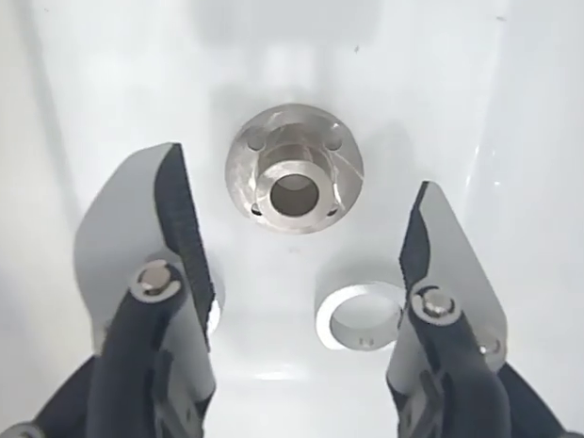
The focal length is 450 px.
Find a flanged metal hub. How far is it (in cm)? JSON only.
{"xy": [256, 153], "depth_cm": 17.6}
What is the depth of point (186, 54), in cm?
17.2
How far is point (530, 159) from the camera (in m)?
0.19
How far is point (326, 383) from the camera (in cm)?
25.4
